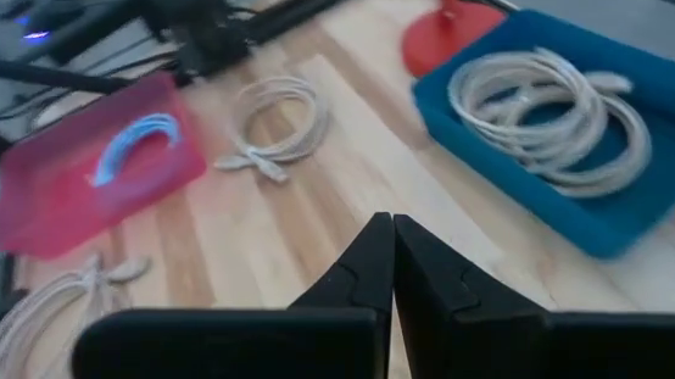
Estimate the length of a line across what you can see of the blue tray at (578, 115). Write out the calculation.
True size ~ 19.3 cm
Endpoints: (516, 199), (629, 48)
Size in pixels = sqrt((629 - 516)**2 + (199 - 48)**2) = 189 px
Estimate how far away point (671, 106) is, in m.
0.383
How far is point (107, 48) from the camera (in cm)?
88.8
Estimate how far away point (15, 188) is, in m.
0.535
